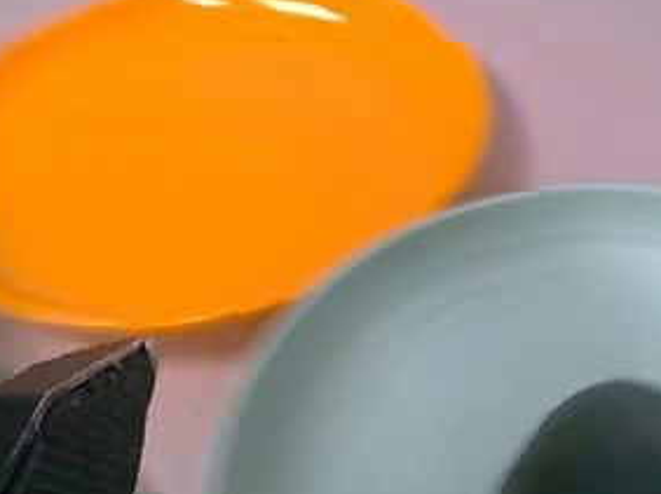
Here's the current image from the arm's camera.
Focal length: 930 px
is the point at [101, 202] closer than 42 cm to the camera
yes

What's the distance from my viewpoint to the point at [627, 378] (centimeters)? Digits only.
23.0

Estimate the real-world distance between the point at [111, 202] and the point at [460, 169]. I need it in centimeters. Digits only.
11.6

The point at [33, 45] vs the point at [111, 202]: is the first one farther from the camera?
yes

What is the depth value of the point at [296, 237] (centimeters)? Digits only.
28.6

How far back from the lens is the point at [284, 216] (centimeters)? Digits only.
29.5

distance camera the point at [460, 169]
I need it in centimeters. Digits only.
29.3

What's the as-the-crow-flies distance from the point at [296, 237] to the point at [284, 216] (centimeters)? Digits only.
1.2

